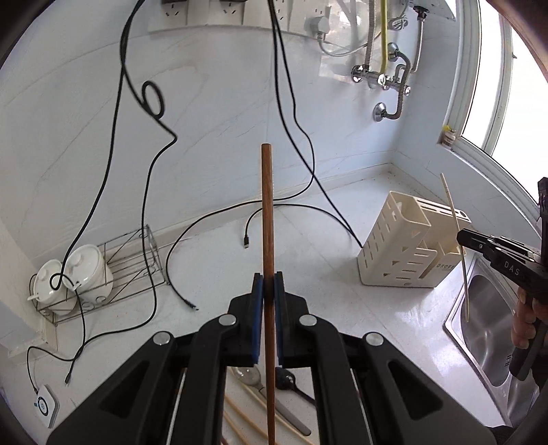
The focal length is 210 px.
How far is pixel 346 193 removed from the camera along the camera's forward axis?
59.2 cm

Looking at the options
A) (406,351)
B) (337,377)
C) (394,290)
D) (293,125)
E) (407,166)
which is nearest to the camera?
(337,377)

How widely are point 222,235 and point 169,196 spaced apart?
0.142 metres

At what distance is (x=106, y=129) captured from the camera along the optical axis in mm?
215

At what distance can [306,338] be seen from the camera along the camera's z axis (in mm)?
69

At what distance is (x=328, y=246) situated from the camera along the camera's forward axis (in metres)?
0.439

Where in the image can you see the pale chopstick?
[452, 205]

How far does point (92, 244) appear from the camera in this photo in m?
0.308

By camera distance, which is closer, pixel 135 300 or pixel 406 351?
pixel 406 351

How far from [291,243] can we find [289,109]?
27.8cm

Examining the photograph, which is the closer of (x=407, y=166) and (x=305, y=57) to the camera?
(x=305, y=57)

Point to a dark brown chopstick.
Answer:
[267,212]

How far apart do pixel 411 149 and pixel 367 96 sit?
0.342 metres

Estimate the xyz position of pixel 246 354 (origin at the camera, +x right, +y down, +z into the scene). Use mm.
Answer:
(-8, 42, 62)

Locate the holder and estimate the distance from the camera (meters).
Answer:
(397,246), 0.290 meters

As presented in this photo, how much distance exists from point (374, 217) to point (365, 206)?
1.94 inches

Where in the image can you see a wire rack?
(137, 264)

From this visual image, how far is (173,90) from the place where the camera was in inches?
9.43

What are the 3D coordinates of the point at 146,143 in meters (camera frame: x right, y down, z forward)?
(-0.199, -0.137, 0.272)

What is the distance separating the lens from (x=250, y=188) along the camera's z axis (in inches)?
18.00

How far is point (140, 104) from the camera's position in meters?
0.225
